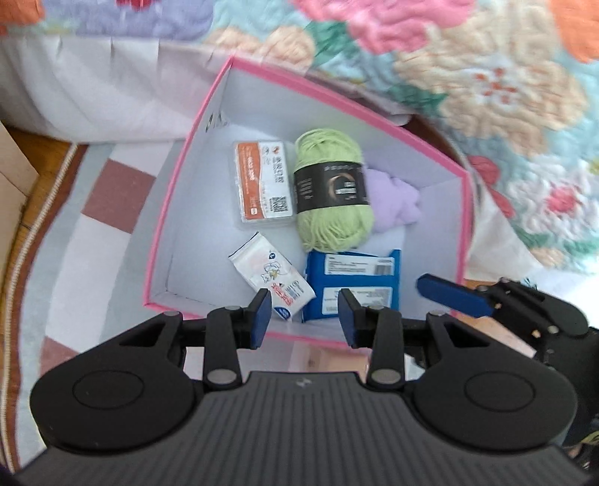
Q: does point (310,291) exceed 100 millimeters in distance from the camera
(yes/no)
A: yes
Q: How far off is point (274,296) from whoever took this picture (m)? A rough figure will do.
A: approx. 0.27 meters
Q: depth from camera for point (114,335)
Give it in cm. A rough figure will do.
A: approx. 21 centimeters
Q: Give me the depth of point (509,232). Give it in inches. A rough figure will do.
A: approx. 12 inches
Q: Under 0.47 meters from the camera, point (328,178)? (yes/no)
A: yes
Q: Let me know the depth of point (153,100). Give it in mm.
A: approx. 232 millimeters
